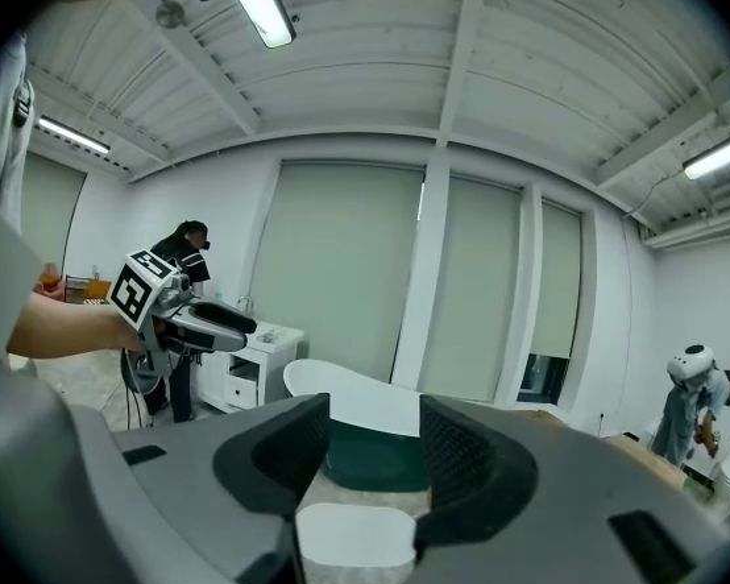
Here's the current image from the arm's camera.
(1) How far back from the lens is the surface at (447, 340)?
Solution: It's about 1.57 m away.
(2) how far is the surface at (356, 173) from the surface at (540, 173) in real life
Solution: Somewhere around 1.80 m.
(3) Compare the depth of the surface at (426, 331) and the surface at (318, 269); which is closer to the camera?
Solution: The surface at (426, 331) is nearer the lens.
